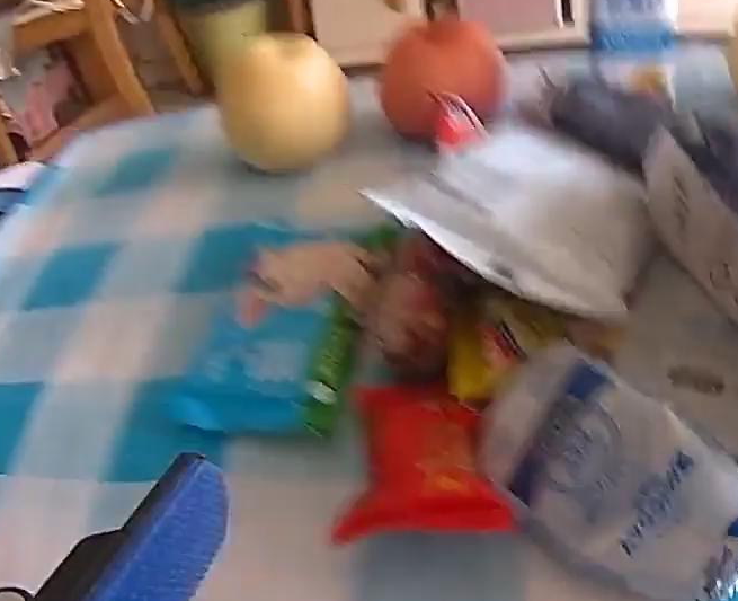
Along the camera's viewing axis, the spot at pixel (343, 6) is 142.4 centimetres out.
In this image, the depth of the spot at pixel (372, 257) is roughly 27.9 centimetres.
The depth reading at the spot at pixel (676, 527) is 15.6 centimetres.
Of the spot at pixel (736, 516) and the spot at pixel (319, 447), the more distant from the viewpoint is the spot at pixel (319, 447).
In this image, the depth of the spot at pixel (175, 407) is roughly 24.6 centimetres.
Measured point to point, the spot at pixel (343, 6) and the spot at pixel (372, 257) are 130.4 centimetres apart.
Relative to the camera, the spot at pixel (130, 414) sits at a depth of 24.8 centimetres.
